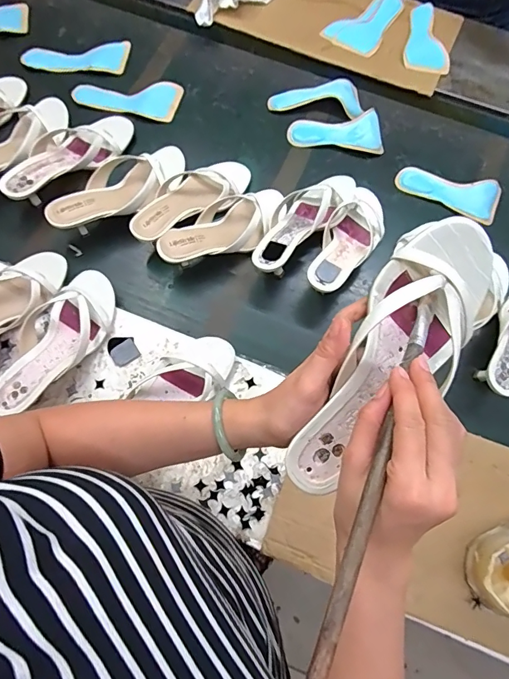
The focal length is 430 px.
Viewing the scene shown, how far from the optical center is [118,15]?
92.3 cm

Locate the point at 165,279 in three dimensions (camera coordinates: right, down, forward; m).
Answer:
(-0.148, -0.100, 0.714)

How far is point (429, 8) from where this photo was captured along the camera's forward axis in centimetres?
92.0

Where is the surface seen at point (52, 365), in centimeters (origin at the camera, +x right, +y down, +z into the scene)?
(-27.5, 3.6, 59.0)

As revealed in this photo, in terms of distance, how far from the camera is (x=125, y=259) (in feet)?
2.352

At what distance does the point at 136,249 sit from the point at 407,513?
605mm

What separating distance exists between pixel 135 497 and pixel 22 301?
18.66 inches

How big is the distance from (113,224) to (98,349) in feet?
0.725

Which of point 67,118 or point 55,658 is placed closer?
point 55,658

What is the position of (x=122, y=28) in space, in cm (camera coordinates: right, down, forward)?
(-27.6, -65.2, 90.5)

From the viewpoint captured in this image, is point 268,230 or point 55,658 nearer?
point 55,658

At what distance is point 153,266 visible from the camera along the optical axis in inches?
28.12

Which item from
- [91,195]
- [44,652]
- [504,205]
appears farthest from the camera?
[504,205]

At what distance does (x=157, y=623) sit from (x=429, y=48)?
105.9 centimetres

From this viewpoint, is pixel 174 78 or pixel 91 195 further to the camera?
pixel 174 78

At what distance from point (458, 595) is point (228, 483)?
0.327 m

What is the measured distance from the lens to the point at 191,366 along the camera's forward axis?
0.588 metres

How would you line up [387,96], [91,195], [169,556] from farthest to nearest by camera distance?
[387,96] > [91,195] > [169,556]

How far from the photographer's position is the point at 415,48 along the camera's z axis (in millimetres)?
866

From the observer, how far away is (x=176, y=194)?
728 mm

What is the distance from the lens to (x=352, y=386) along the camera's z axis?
0.330 metres

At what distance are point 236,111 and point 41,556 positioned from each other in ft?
2.767

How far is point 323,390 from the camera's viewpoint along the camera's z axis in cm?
31.7
